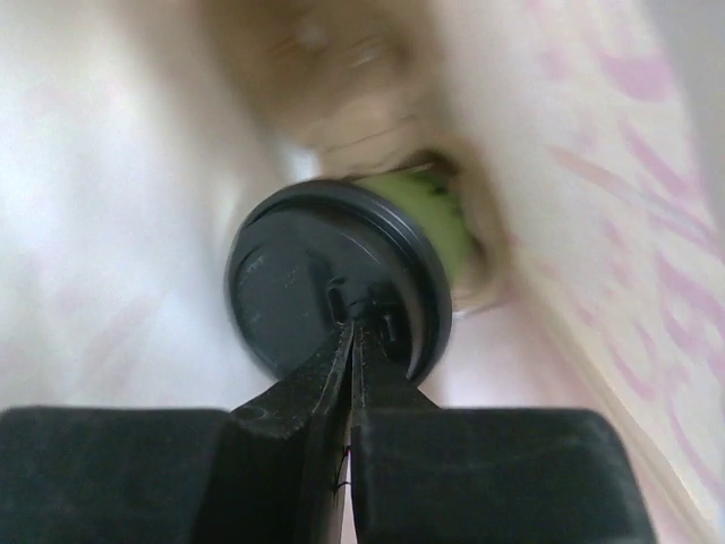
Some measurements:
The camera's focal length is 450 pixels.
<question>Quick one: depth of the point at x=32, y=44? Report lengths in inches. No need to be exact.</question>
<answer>9</answer>
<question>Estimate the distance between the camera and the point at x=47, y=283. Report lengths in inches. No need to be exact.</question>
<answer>10</answer>
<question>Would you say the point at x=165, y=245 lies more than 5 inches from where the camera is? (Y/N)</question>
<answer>Y.</answer>
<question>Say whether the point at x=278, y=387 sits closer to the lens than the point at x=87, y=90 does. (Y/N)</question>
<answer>Y.</answer>
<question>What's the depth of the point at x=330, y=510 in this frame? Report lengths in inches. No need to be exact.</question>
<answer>3</answer>
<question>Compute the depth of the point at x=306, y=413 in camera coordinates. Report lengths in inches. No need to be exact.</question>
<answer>3</answer>
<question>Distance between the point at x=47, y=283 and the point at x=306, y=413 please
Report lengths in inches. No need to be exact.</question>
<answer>10</answer>
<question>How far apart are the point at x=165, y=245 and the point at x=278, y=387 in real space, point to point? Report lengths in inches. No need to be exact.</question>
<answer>8</answer>
